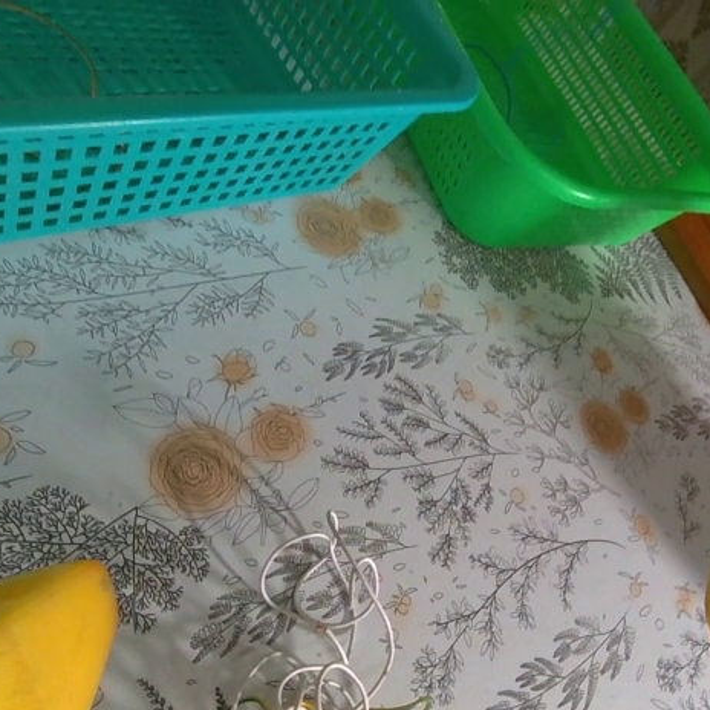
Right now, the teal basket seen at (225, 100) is 8 inches from the gripper tips.
